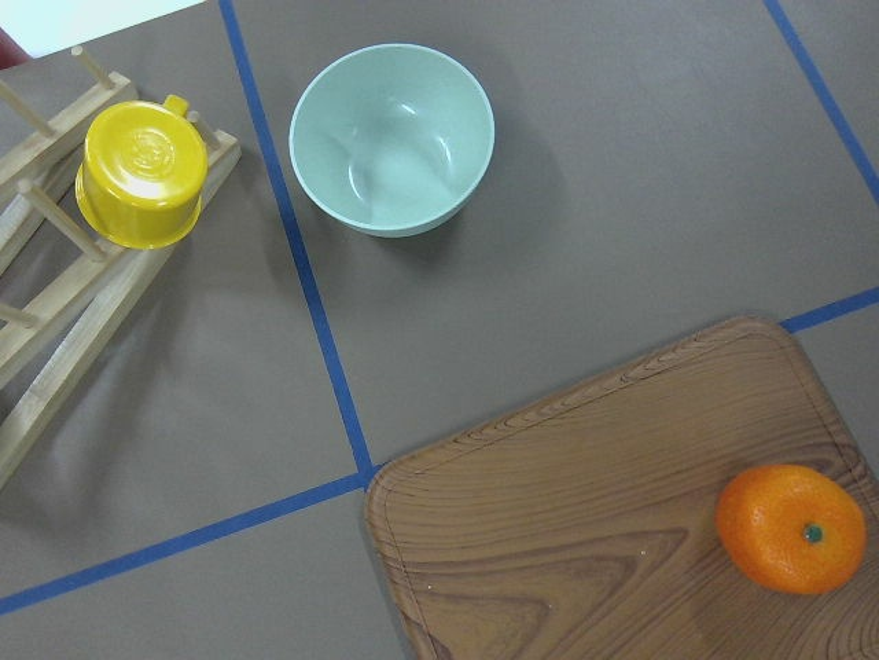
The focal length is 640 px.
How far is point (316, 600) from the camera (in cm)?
40.3
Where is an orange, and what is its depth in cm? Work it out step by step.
Position in the image: (791, 528)
Opposite edges: (791, 465), (791, 591)
Apparent size = 591 - 465 = 126 px
Physical size ≈ 6.7 cm
Depth = focal length * physical size / apparent size = 640 * 6.7 / 126 = 34.0 cm
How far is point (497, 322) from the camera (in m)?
0.441
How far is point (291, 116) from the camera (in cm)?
48.8
